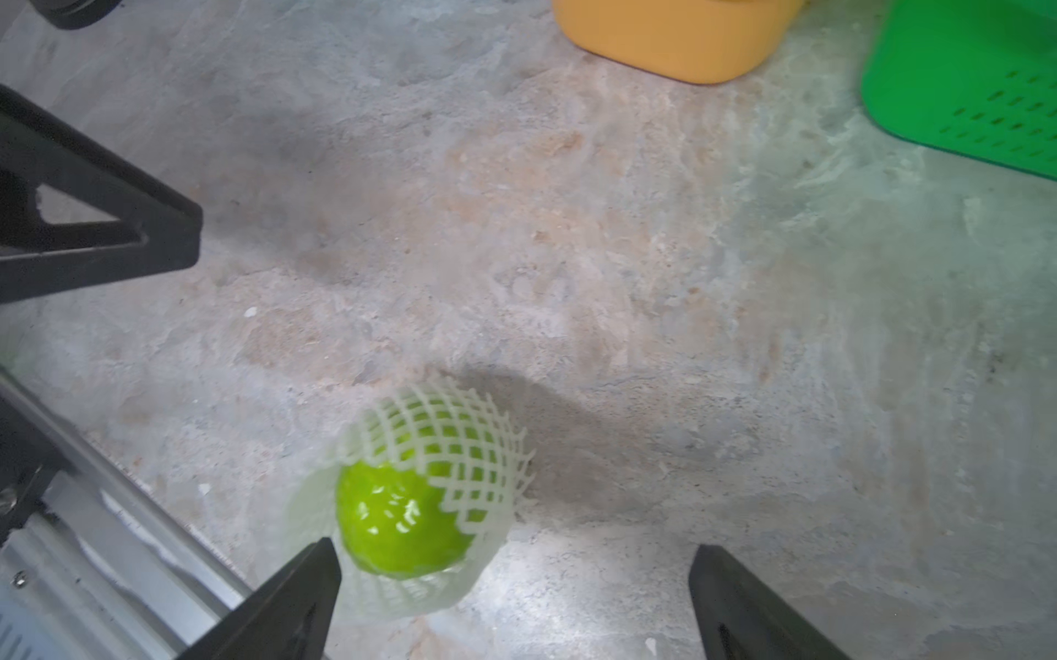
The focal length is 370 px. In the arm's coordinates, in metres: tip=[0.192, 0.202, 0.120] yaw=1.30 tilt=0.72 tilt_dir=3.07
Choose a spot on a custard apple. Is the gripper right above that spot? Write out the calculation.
Custard apple: at (399, 526)
Spot straight below the gripper: (550, 500)
Gap right in the picture ≈ -0.051 m
Gap up in the picture ≈ -0.001 m
Picture right, in the arm's axes = (cos(yaw), sin(yaw)) = (cos(1.30), sin(1.30)) = (0.267, 0.964)
Picture up, in the arm's axes = (-sin(yaw), cos(yaw)) = (-0.964, 0.267)
Move = gap right * picture right + gap up * picture up = -0.051 * (0.267, 0.964) + (-0.001) * (-0.964, 0.267) = (-0.013, -0.049) m
New position = tip + move = (0.192, 0.202) + (-0.013, -0.049) = (0.179, 0.153) m
Length of the move = sqrt((-0.013)^2 + (-0.049)^2) = 0.051 m
Lined up (within 0.02 m)? 0.051 >= 0.02, so no
